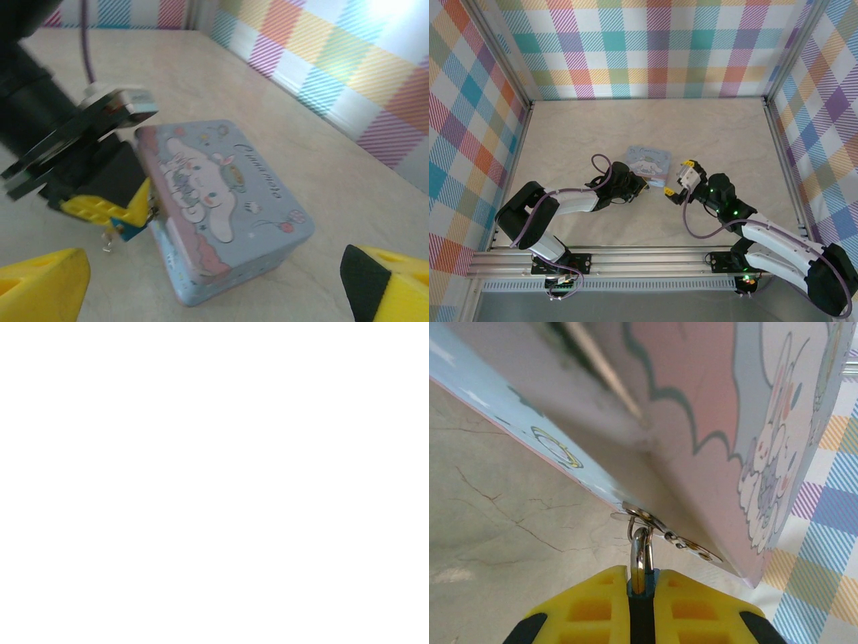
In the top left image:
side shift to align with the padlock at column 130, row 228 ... 6.9 centimeters left
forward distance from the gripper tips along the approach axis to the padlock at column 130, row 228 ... 10.5 centimeters
